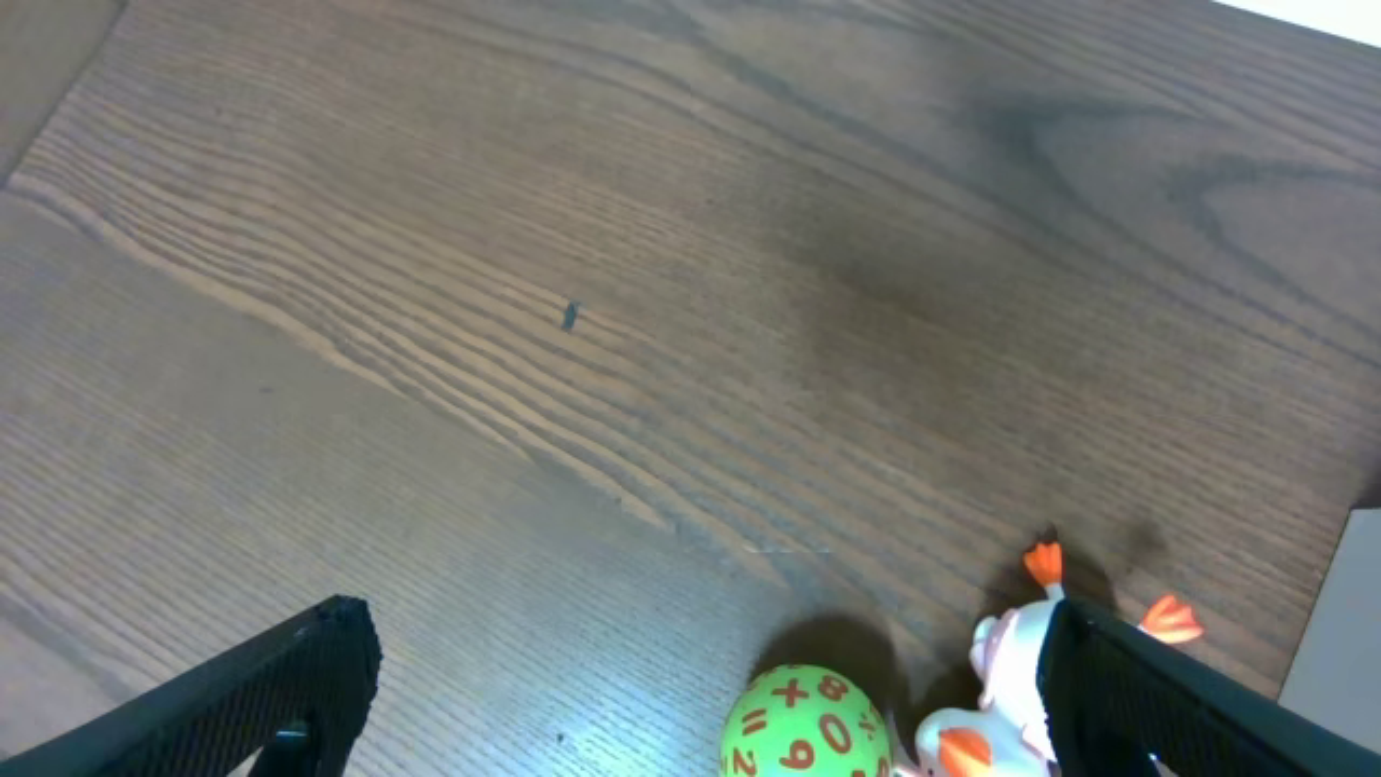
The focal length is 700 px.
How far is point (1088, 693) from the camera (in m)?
0.086
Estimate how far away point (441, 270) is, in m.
0.372
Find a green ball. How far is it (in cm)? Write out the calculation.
Location: (803, 726)
Endpoints: (726, 720), (883, 720)
Apparent span = 883 - 726 = 157 px
Physical span ~ 5.9 cm
Depth = focal length * physical span / apparent span = 700 * 5.9 / 157 = 26.3 cm
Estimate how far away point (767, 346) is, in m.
0.341
